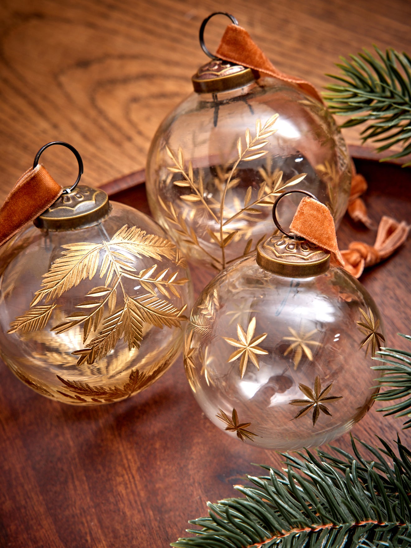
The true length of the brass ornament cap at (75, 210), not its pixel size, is thirty-one millimetres.
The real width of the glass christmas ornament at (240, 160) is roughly ninety millimetres.
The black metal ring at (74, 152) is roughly nineteen millimetres across.
